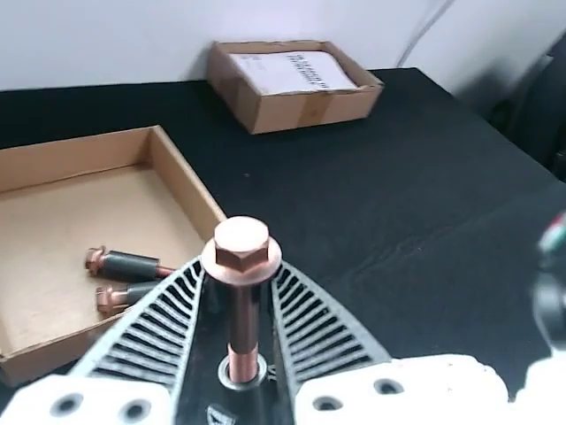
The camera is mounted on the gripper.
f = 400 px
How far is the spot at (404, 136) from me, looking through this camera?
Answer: Around 0.59 meters.
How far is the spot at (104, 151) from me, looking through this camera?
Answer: Around 0.40 meters.
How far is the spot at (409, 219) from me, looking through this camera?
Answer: Around 0.47 meters.
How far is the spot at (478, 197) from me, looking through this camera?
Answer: Around 0.53 meters.
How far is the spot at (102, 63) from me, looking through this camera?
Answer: Around 0.50 meters.
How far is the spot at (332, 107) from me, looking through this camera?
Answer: Around 0.56 meters.
